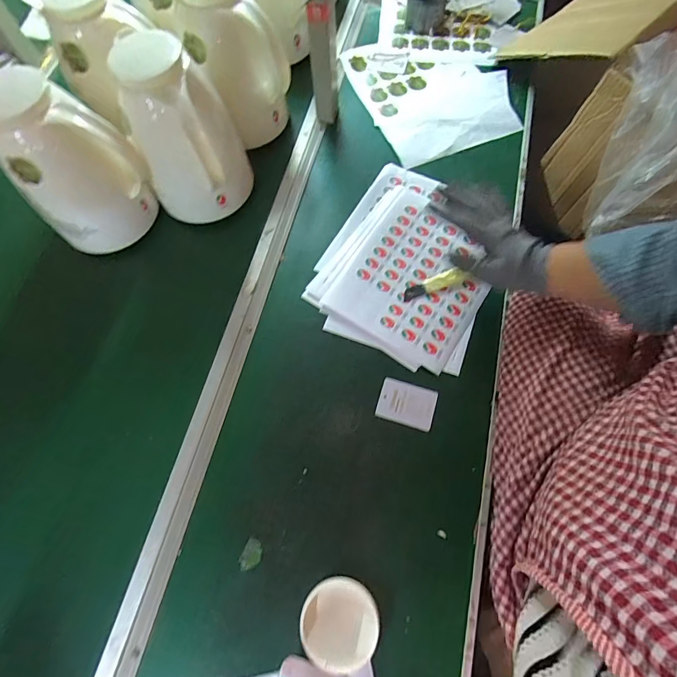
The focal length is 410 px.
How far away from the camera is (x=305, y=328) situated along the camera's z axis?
56.2cm

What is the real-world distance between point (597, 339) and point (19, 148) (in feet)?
2.310

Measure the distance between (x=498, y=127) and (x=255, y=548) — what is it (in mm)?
744

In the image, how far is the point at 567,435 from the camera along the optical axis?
16.57 inches

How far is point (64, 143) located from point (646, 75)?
0.756m

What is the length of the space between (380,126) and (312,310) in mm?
386

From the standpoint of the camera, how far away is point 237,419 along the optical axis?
501mm

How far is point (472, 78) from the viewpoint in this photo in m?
0.770

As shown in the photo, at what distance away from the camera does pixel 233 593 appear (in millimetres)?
445

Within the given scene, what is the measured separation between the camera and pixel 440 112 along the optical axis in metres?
0.694

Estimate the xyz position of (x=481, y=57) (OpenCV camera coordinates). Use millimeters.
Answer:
(281, -550, 796)

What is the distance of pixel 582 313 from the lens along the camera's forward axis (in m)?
0.500

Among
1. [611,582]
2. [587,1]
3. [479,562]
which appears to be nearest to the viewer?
[611,582]

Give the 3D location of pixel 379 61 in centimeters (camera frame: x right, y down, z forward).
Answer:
(8.0, -53.5, 78.5)

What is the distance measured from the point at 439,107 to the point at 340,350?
0.479 meters

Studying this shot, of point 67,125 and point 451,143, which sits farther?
point 451,143

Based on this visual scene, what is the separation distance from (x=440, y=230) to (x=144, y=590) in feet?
1.958

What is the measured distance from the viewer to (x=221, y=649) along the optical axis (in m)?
0.423

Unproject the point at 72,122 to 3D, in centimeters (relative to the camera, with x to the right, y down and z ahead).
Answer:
(-30.2, -24.5, 46.1)

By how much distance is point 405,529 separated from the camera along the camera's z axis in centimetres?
46.7

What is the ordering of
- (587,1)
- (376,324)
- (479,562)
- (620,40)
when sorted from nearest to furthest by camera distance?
(479,562) < (376,324) < (620,40) < (587,1)

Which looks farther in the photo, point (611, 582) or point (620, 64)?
point (620, 64)

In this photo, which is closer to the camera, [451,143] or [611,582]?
[611,582]
